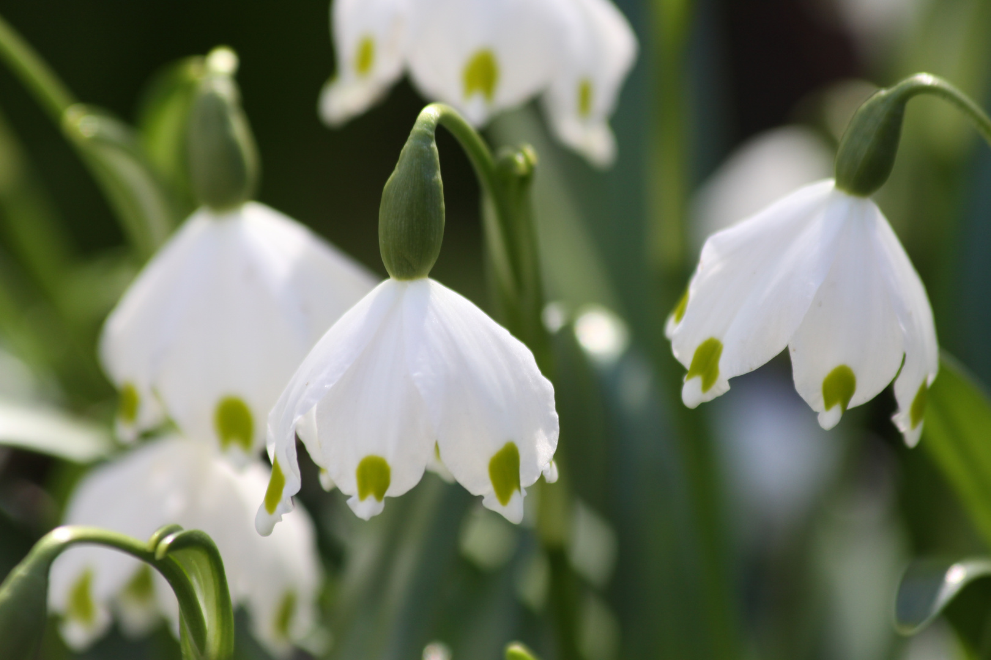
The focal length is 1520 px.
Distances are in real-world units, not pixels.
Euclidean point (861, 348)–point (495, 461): 0.03m
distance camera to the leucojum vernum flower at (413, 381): 0.11m
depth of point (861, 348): 0.12m
